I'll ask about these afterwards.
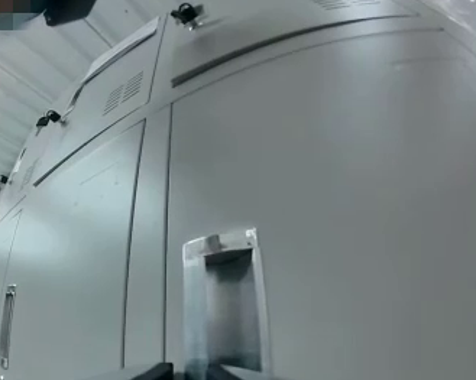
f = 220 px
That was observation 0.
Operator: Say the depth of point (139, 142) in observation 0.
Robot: The depth is 195 mm.
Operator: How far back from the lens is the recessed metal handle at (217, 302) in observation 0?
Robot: Roughly 108 mm from the viewpoint.
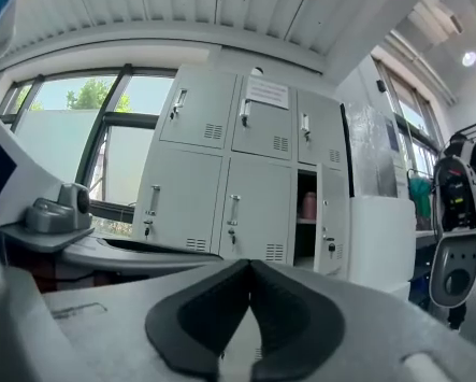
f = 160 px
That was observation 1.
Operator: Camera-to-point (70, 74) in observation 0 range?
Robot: The camera is 1404 mm from point (70, 74) in observation 0.
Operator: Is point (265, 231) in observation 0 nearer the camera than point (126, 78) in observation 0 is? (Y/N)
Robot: Y
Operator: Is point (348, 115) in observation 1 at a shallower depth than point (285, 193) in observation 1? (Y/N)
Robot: N
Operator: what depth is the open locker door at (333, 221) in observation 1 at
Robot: Approximately 578 mm.
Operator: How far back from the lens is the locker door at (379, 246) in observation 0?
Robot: 90 mm.
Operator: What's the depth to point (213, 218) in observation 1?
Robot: 583 mm, roughly.
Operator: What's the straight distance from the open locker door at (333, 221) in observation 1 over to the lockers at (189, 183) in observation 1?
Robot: Estimated: 576 mm.
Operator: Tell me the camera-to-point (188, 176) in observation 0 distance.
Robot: Approximately 148 mm.
